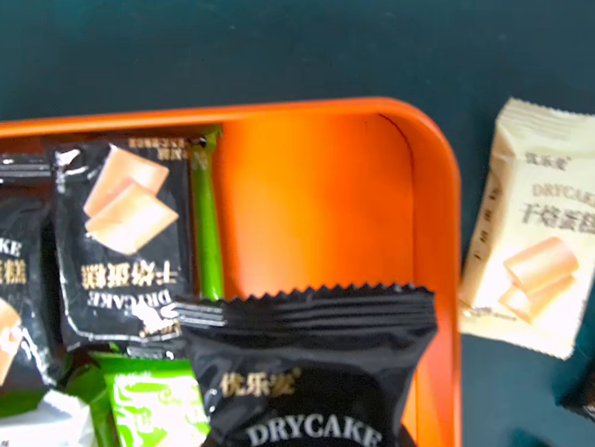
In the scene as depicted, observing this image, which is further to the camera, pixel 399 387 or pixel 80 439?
pixel 80 439

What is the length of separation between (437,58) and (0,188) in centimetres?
16.6

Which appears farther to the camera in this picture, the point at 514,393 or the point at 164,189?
the point at 514,393

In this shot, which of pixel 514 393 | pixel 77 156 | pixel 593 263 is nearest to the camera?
pixel 77 156

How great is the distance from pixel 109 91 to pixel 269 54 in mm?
67

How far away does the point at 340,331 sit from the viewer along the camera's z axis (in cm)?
6.9

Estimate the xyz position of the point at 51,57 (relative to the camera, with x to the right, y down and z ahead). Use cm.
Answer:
(-10.0, -6.3, 15.9)

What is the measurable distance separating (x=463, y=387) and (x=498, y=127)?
10.7 centimetres

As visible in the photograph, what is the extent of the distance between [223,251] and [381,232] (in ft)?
0.22

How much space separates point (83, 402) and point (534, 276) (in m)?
0.18

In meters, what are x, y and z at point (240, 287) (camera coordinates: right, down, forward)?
(-0.024, 0.026, 0.170)

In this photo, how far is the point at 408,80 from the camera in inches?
6.33

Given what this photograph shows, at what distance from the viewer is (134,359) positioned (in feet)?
0.53

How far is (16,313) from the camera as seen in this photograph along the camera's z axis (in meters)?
0.14

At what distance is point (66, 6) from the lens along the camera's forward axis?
156 millimetres

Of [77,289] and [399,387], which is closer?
[399,387]

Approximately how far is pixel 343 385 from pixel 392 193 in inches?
4.25

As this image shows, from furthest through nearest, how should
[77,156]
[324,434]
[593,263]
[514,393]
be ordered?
[514,393], [593,263], [77,156], [324,434]

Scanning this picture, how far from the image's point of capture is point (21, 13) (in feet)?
0.52

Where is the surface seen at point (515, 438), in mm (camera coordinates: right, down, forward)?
(101, 93, 185)

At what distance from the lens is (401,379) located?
70 mm

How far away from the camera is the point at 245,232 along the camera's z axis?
16.7cm

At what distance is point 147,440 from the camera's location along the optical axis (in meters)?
0.16
